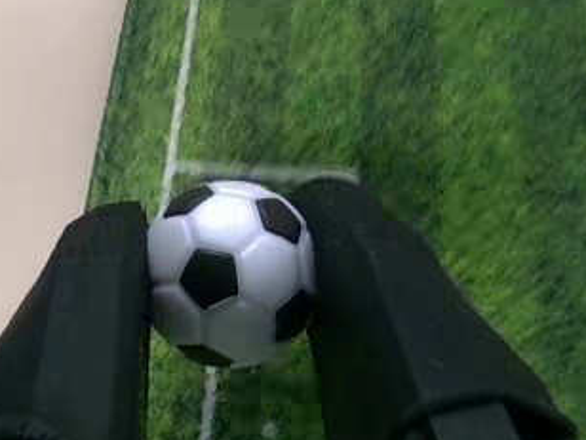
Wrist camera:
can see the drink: no
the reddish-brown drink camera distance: not in the image
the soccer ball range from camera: 0.084 m
